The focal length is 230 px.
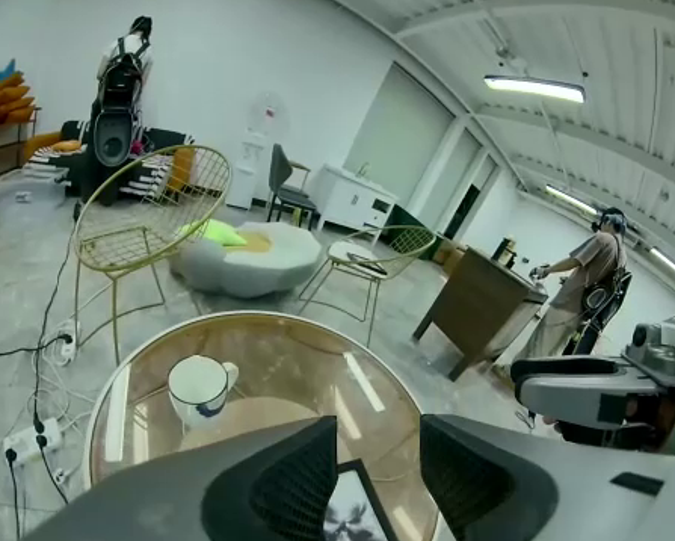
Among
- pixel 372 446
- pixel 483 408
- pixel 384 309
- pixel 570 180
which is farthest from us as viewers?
pixel 570 180

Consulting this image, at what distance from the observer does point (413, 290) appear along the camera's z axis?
2274 mm

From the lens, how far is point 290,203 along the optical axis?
1.900m

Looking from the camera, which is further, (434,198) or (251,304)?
(434,198)

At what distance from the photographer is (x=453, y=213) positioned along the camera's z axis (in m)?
4.185

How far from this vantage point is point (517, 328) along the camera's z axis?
4.079 feet

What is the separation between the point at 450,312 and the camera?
1.275m

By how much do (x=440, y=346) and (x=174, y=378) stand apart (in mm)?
1619

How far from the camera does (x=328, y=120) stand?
2630 millimetres

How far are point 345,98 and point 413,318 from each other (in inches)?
105.94

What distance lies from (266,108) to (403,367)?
2697 millimetres

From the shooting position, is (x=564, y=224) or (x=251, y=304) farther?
(x=564, y=224)

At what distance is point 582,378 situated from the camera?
0.083 metres

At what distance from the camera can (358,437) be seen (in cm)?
48.1

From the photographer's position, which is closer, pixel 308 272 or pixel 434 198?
pixel 308 272

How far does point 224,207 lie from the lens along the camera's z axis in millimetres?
2430

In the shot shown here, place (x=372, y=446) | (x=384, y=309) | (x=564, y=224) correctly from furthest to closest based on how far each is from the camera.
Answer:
(x=564, y=224) → (x=384, y=309) → (x=372, y=446)

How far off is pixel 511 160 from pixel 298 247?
4859 mm

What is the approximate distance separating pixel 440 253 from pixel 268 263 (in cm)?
356.4

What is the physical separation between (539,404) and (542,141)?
4.474 metres

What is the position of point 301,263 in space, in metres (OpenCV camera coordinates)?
(-0.182, -0.035, 1.156)

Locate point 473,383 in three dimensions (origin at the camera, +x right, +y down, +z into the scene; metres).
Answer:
(0.884, 0.730, 1.205)

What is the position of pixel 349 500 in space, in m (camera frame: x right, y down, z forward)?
(0.003, 0.307, 0.215)
